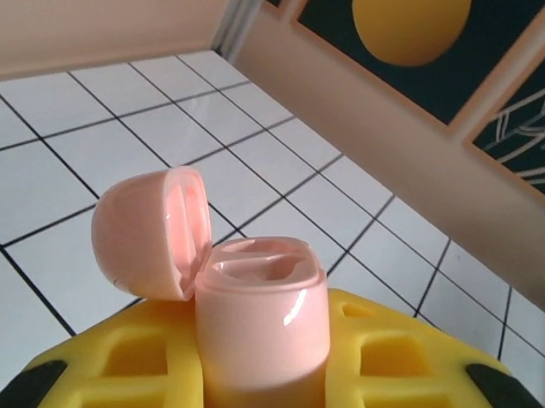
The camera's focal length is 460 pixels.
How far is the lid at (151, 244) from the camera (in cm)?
7.4
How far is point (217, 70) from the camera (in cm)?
75.7
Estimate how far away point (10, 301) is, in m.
0.328
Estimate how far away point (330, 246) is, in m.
0.533
